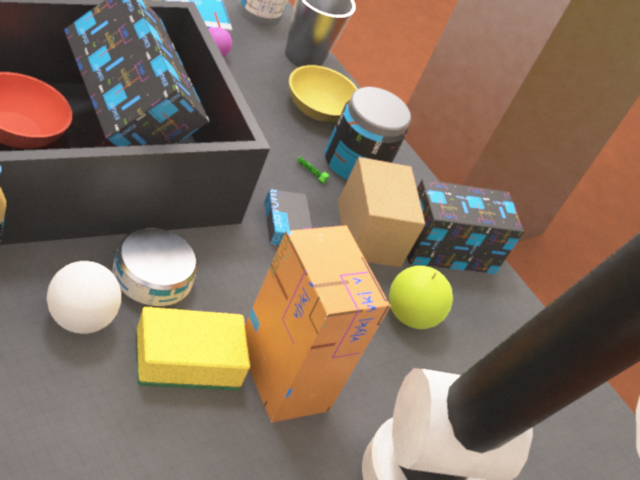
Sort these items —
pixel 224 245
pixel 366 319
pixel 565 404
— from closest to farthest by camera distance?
pixel 565 404 → pixel 366 319 → pixel 224 245

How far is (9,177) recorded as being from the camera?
0.934 meters

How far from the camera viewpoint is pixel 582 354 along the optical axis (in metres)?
0.682

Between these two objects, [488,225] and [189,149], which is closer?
[189,149]

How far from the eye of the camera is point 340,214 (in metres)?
1.197

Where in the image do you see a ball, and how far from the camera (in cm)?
(84, 297), 91.2 cm

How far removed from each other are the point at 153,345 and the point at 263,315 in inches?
4.30

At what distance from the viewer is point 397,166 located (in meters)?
1.174

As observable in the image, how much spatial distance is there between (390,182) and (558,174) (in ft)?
4.932

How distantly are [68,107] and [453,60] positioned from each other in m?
1.298

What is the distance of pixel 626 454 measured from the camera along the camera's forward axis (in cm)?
108.2

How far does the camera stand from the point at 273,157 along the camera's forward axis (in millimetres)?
1233

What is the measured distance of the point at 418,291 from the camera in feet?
3.495

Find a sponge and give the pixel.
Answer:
(191, 349)

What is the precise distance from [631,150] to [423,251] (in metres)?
2.333

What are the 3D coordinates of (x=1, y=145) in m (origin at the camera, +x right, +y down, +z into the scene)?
(-0.355, -0.105, 1.092)

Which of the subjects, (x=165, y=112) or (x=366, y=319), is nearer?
(x=366, y=319)

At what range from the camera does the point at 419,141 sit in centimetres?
237.8

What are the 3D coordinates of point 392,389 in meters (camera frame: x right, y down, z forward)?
(0.077, 0.158, 1.038)
